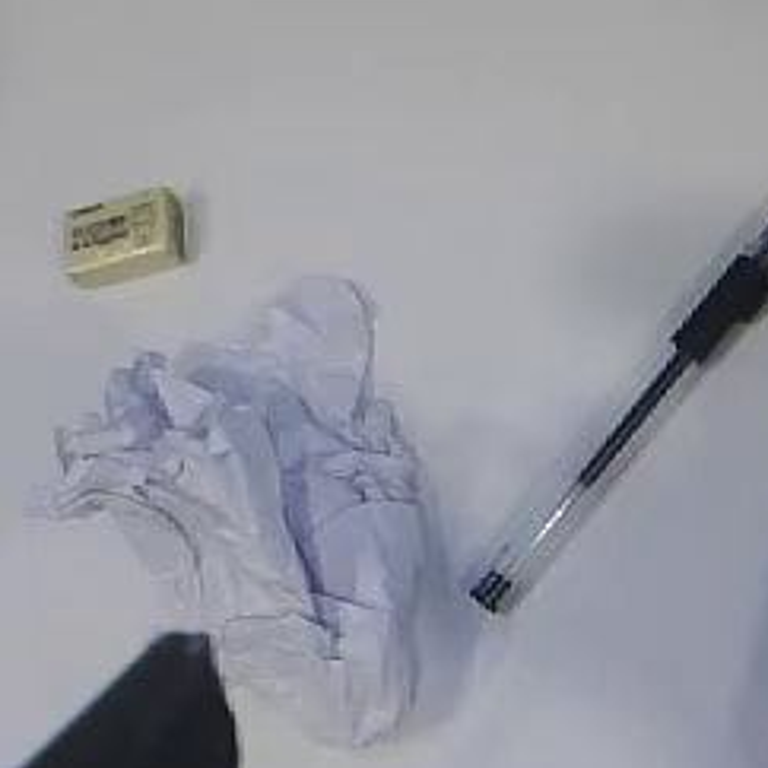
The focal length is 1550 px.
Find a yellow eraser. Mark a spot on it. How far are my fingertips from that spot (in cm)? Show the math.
Where the fingertips would meet: pixel (546, 674), depth ≈ 12.1 cm
Yellow eraser: pixel (122, 239), depth ≈ 45.0 cm
Ahead = object depth − fingertip depth = 45.0 − 12.1 = 32.9 cm
Right of the fingertips ≈ -12.6 cm
Down from the fingertips ≈ -5.7 cm
Distance = √(ahead² + right² + down²) = √(32.9² + (-12.6)² + (-5.7)²) = 35.7 cm
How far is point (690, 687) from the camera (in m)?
0.374
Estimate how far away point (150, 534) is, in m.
0.384
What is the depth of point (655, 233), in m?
0.423
